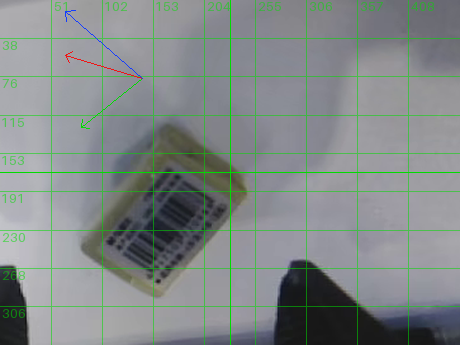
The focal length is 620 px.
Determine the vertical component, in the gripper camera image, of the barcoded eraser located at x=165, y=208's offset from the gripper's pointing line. up: 0.3 inches
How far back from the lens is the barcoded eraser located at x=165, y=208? 5.1 inches
